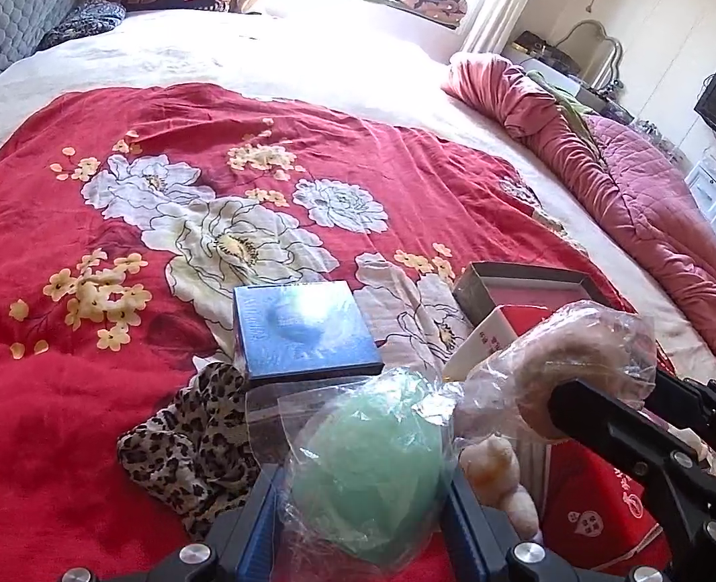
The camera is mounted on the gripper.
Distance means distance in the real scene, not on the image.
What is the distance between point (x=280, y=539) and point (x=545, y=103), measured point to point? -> About 119.5 cm
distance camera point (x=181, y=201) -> About 38.8 cm
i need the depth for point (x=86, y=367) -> About 22.2 cm
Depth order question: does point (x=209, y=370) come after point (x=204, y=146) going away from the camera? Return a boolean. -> False
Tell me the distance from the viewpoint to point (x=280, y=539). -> About 8.9 cm
